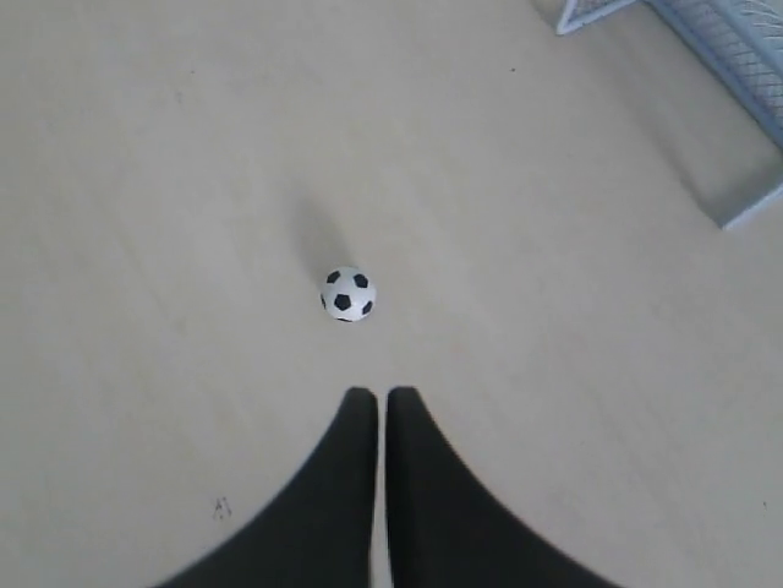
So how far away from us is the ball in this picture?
About 0.371 meters.
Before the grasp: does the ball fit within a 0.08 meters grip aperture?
Yes
